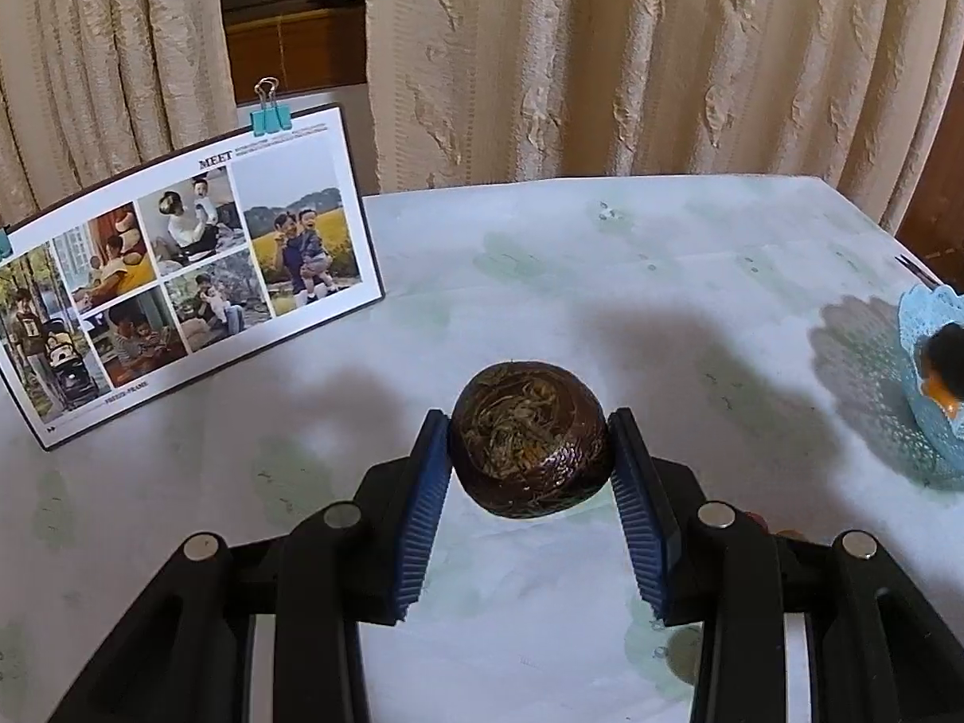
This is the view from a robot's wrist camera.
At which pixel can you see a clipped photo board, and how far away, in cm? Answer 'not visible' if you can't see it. (167, 268), 24.1cm
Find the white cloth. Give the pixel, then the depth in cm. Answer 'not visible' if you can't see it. (614, 266), 39.5cm
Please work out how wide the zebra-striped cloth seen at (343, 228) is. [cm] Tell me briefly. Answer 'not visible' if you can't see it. not visible
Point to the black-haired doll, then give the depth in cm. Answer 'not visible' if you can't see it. not visible
